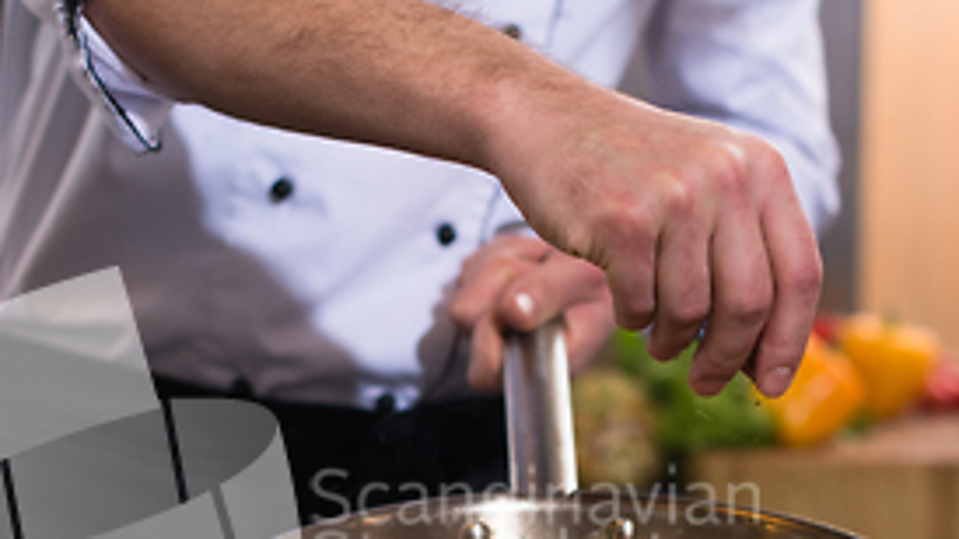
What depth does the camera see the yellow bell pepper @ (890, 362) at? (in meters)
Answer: Approx. 2.018m.
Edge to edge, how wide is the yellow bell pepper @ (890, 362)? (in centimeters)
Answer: Approx. 8.5cm.
